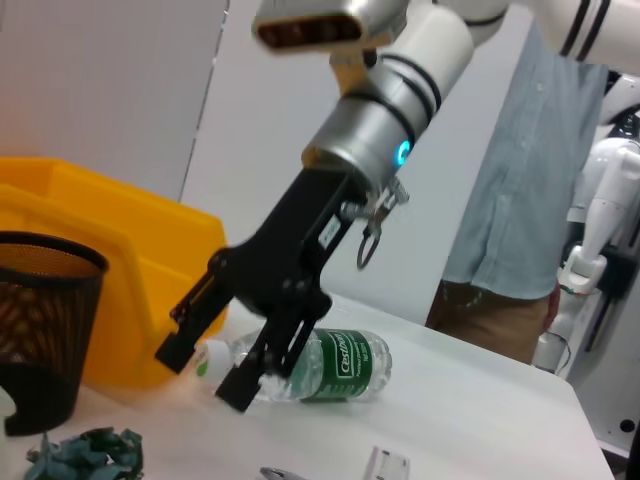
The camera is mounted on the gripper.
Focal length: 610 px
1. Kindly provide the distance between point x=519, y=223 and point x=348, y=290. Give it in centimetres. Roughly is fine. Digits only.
29
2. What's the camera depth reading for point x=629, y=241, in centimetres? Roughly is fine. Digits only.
193
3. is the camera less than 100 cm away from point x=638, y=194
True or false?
False.
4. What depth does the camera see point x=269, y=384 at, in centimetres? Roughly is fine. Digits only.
50
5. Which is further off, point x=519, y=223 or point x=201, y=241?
point x=519, y=223
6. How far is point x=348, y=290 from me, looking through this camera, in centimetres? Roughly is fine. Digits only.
90
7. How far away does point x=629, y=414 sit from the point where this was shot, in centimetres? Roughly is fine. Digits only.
201
